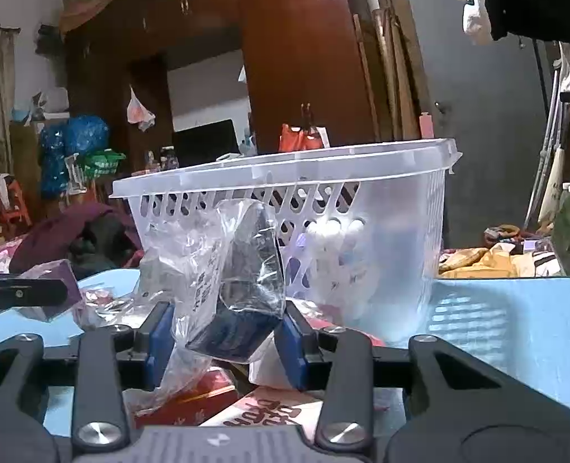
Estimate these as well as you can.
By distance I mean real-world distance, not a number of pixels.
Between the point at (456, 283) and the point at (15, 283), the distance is 0.3 m.
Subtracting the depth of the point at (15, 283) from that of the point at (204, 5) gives 2.4 m.
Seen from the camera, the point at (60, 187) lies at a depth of 3.0 m.
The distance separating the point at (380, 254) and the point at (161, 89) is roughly 3.6 m.
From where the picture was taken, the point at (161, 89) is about 3.4 m away.
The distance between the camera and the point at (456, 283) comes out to 0.4 m.
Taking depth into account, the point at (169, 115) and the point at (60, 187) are 1.2 m apart.
